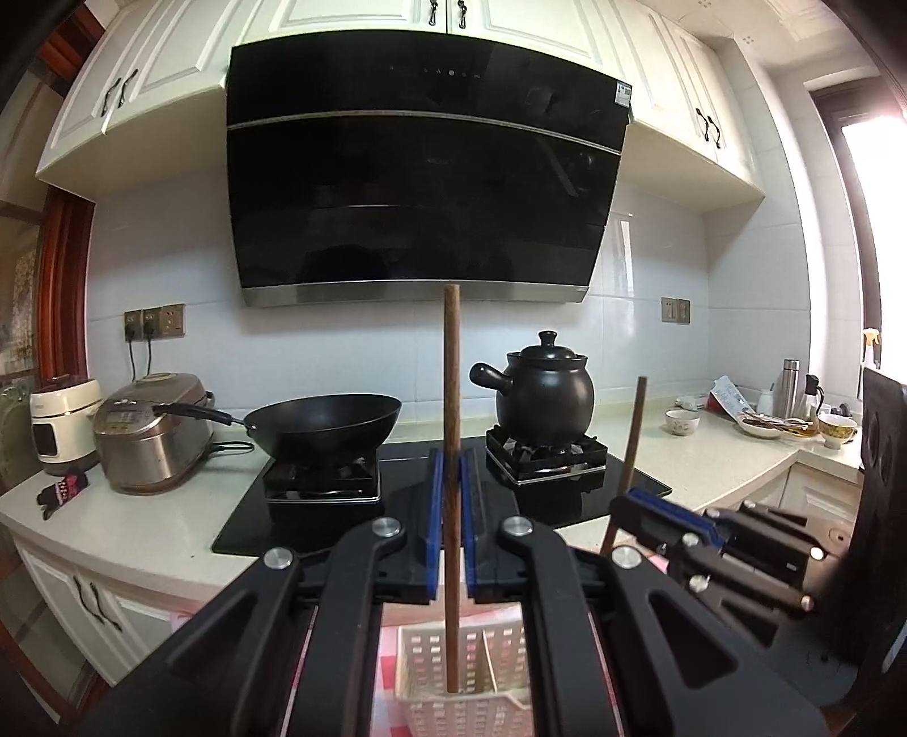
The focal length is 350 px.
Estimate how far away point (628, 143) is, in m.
0.73
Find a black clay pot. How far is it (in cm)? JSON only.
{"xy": [546, 395], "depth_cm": 64.9}
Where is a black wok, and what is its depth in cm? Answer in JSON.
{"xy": [338, 433], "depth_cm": 51.5}
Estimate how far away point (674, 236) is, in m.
1.09
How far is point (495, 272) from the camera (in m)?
0.83
